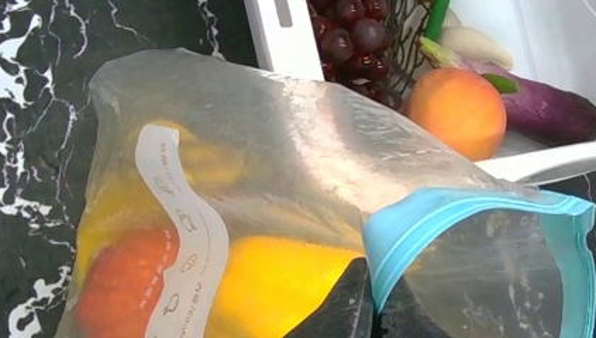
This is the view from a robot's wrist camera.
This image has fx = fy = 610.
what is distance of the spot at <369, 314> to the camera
About 10.8 centimeters.
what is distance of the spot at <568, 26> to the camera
About 48.2 centimeters.
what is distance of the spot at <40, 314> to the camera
About 36.2 centimeters.
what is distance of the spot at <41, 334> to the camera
About 36.0 centimeters.
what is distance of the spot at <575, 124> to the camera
About 43.8 centimeters.
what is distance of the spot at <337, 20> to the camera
About 39.1 centimeters.
